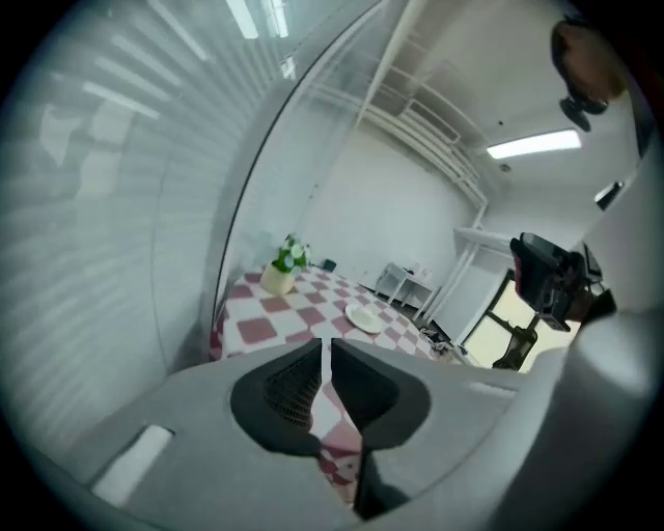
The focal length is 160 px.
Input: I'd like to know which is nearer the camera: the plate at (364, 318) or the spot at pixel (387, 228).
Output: Between the plate at (364, 318) and the spot at pixel (387, 228), the one closer to the camera is the plate at (364, 318).
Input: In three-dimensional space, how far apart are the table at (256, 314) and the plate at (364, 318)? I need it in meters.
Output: The direct distance between the table at (256, 314) and the plate at (364, 318) works out to 0.38 m.
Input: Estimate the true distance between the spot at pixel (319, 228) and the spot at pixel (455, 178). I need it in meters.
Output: distance from the spot at pixel (319, 228) to the spot at pixel (455, 178) is roughly 2.70 m
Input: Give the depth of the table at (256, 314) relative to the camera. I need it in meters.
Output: The distance from the camera to the table at (256, 314) comes out to 0.36 m.
